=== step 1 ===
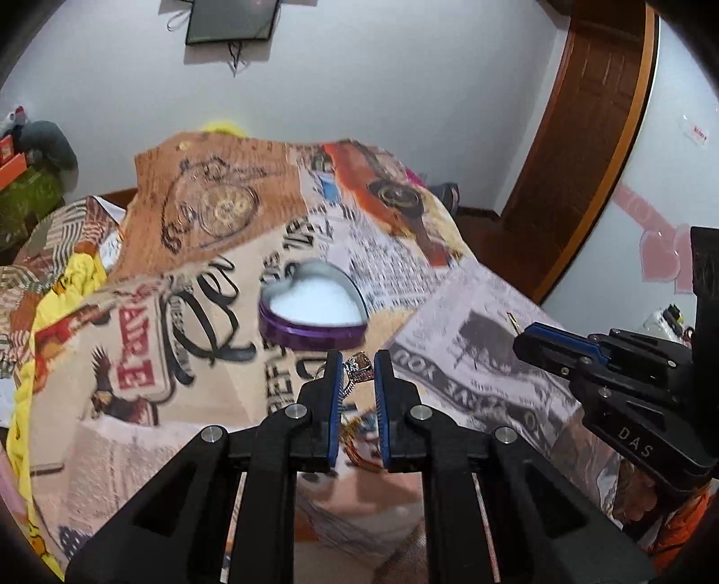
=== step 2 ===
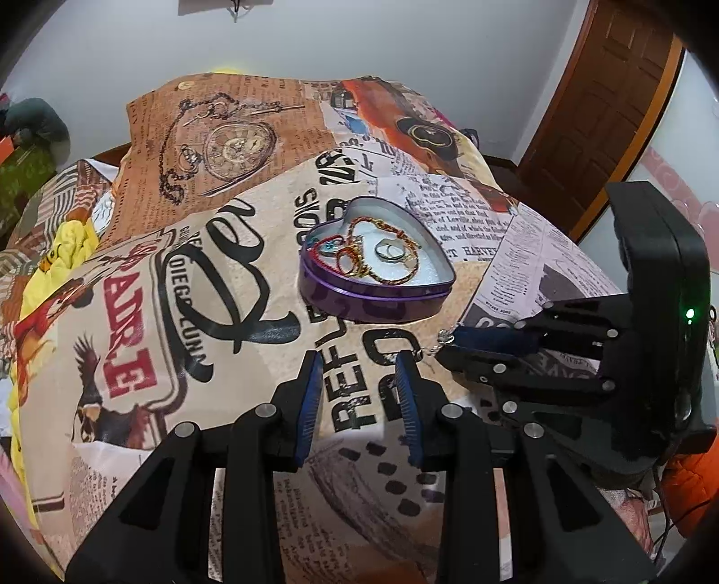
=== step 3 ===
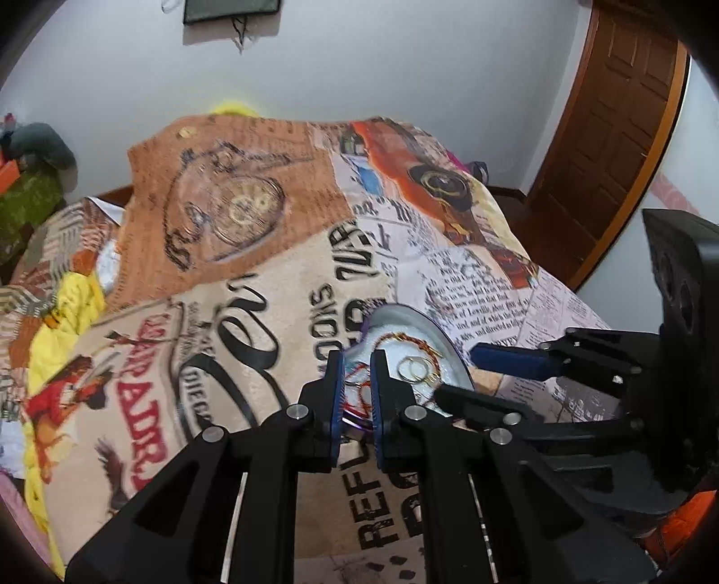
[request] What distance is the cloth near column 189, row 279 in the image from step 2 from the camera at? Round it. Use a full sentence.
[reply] The photo places the cloth near column 189, row 279 in the image from step 2 at a depth of 17 centimeters.
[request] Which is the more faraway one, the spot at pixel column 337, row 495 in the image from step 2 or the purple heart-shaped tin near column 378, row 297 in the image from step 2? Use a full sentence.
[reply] Of the spot at pixel column 337, row 495 in the image from step 2 and the purple heart-shaped tin near column 378, row 297 in the image from step 2, the more remote from the camera is the purple heart-shaped tin near column 378, row 297 in the image from step 2.
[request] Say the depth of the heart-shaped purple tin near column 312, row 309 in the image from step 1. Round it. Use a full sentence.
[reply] The depth at the heart-shaped purple tin near column 312, row 309 in the image from step 1 is 25 centimeters.
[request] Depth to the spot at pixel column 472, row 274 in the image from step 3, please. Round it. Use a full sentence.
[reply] Looking through the camera, the spot at pixel column 472, row 274 in the image from step 3 is about 28 centimeters away.
